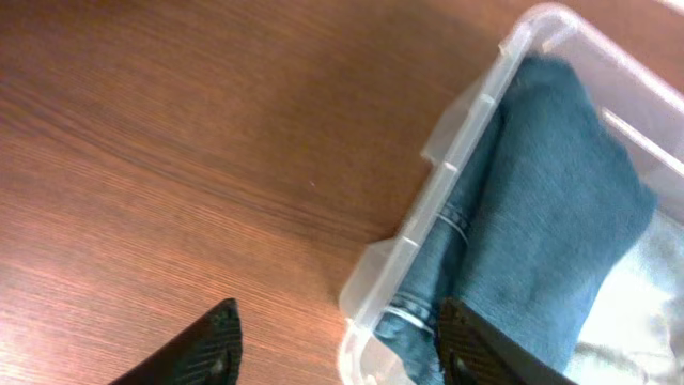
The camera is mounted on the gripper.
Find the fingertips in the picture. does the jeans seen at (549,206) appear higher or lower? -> The jeans seen at (549,206) is higher in the picture.
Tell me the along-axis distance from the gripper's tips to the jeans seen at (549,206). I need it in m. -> 0.145m in the pointing direction.
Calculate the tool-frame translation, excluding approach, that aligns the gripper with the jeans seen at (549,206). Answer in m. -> It's 0.147m to the right and 0.044m down.
